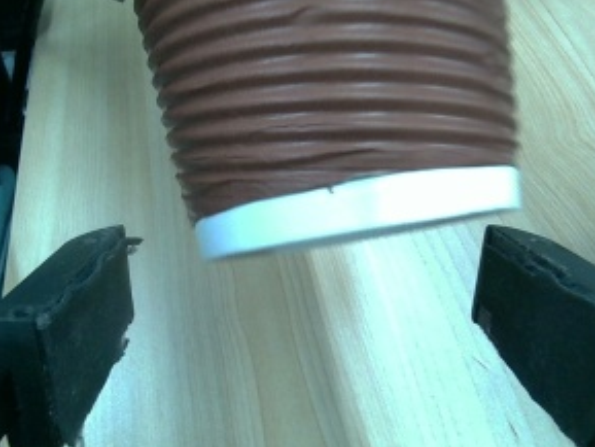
[INFO] camera range to point (73,5): 336 mm
[INFO] point (342,429) camera range: 173 mm
[INFO] sensor-to-point (336,52) distance: 73 mm
